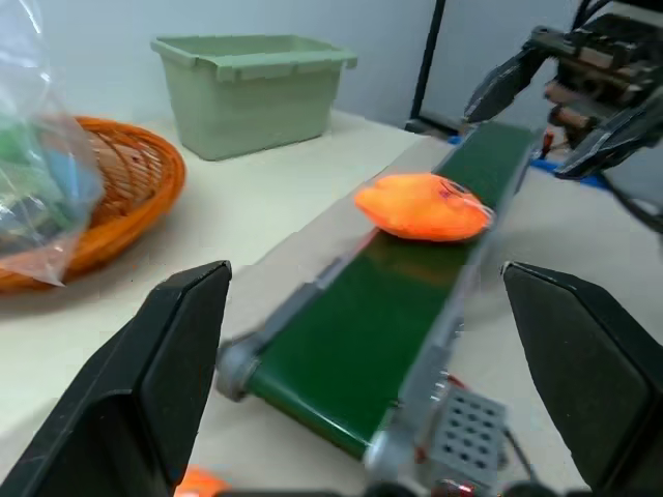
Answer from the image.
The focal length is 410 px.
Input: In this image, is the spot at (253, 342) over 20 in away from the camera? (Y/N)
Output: N
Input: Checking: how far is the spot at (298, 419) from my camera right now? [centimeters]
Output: Depth: 21.3 cm.
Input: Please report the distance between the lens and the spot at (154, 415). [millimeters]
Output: It's roughly 61 mm from the lens.
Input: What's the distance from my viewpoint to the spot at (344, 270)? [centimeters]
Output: 30.0 cm from the camera.
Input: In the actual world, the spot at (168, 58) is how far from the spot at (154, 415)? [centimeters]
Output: Straight line: 56.8 cm.
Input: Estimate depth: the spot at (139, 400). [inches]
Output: 2.3 in or so.
